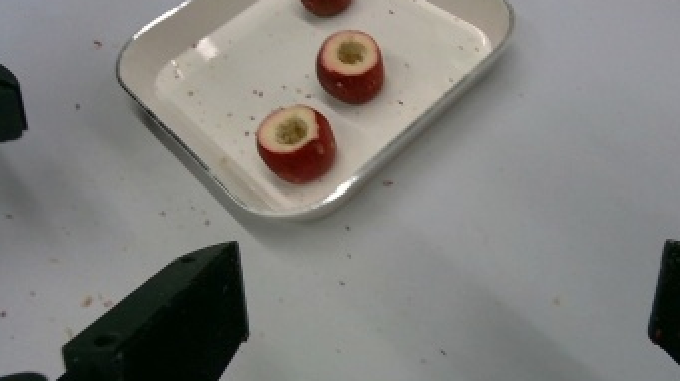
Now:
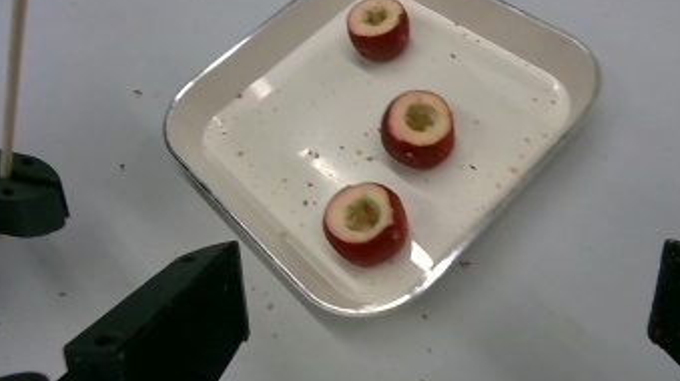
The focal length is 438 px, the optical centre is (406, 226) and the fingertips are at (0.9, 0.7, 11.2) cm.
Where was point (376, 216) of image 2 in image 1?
[303, 133]
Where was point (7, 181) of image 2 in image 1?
out of view
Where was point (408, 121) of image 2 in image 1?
[340, 56]
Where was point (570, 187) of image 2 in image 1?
[487, 118]
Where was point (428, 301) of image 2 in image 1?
[350, 213]
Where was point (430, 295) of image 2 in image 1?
[352, 206]
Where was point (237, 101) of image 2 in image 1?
[191, 50]
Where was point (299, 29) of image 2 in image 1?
out of view
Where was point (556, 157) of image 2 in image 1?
[473, 88]
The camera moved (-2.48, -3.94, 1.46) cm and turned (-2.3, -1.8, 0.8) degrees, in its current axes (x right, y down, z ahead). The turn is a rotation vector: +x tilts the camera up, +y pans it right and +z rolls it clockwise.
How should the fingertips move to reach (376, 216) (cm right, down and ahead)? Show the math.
Same point in image 1: (303, 133)
Lens distortion: small
Without the rotation = (303, 133) rotated by (2.3, 1.8, -0.8) degrees = (315, 117)
Shift in y = 117 - 216 = -99 px
Pixels from centre = 117 - 226 = -109 px
Depth = (focal length * move down - pixels from centre * move ahead) / shift = (438 * (-3.94) - (-109) * 1.46) / (-99) = (-1725.72 - (-159.14)) / (-99) = -1566.58 / (-99) = 15.8 cm
Right of the camera = (x - centre x) * depth / focal length = (376 - 406) * 15.8 / 438 = -1.1 cm
Down from the camera = (y - centre y) * depth / focal length = (216 - 226) * 15.8 / 438 = -0.4 cm
From the fingertips = (right, down, depth) - fingertips = (-1.1, -0.4, 15.8) - (0.9, 0.7, 11.2) = (-2.0, -1.1, 4.6) cm
Between the fingers? no
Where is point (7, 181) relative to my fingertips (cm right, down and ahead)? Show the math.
Same point in image 1: out of view, so can't triangulate
Estimated depth ~ 14.5 cm
Right of the camera ~ -13.4 cm
Down from the camera ~ -1.5 cm
From the fingertips = (right, down, depth) - fingertips = (-13.4, -1.5, 14.5) - (0.9, 0.7, 11.2) = (-14.3, -2.2, 3.3) cm
Between the fingers? no
